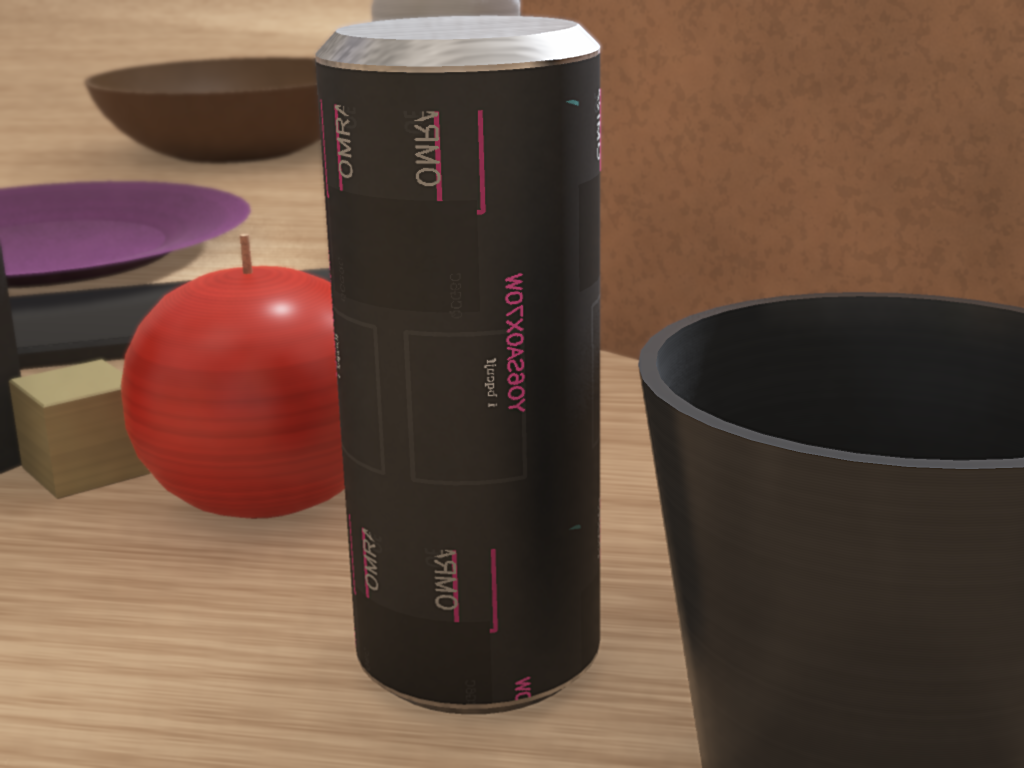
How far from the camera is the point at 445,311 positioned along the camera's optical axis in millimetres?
247

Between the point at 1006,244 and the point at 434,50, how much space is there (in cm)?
21.1

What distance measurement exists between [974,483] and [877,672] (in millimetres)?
36

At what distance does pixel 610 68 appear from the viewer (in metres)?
0.461

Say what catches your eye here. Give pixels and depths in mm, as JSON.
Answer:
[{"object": "block", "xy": [74, 428], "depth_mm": 382}]

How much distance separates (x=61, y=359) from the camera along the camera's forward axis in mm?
493

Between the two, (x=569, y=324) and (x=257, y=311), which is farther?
(x=257, y=311)

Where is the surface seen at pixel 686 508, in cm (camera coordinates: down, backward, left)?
(2.0, -22.0, -2.8)

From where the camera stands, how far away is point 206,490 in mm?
346

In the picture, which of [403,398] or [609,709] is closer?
[403,398]

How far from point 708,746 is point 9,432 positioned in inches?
9.69

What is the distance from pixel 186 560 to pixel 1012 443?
0.201 m

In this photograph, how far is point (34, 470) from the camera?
0.396m

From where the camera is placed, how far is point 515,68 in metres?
0.235

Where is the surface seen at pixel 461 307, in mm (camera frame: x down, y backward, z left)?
(-14, -247, 9)

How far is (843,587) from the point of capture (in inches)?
7.95

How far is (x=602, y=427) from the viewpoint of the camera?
0.427m

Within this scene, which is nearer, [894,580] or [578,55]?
[894,580]
